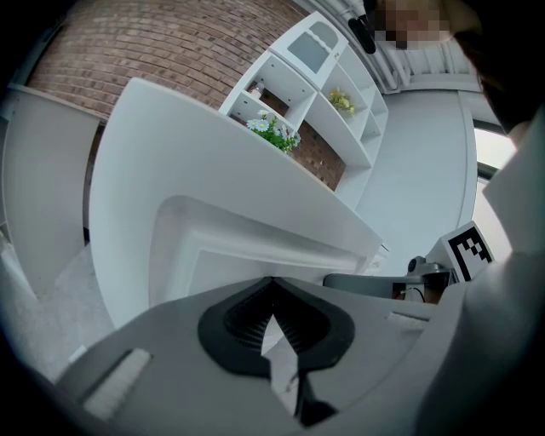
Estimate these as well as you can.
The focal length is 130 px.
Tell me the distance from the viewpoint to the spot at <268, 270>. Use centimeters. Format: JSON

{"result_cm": 10.8}

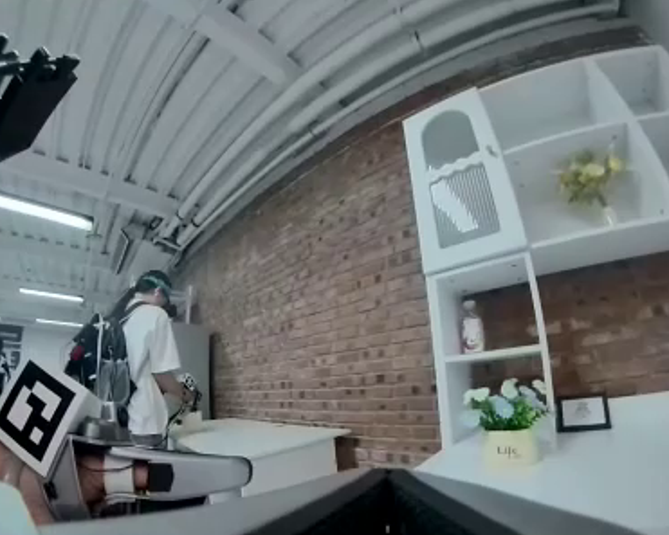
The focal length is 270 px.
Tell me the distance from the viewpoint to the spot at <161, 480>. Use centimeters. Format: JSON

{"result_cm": 14.0}

